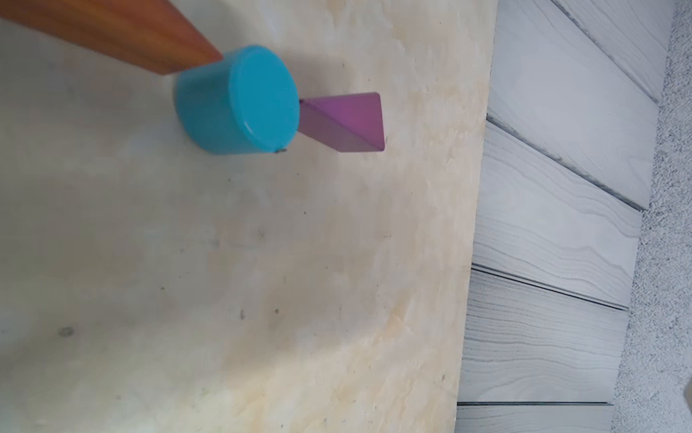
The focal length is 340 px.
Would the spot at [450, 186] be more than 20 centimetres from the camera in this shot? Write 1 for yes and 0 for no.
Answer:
1
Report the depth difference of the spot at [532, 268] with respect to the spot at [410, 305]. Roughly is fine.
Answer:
18 centimetres
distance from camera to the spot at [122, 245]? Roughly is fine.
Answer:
11 centimetres
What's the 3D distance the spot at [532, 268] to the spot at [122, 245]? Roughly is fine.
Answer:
52 centimetres
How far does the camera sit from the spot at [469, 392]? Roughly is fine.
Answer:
50 centimetres
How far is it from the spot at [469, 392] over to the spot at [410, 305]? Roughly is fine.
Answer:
30 centimetres
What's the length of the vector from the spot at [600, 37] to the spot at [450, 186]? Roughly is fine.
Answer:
31 centimetres
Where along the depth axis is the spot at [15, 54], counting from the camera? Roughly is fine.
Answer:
9 centimetres
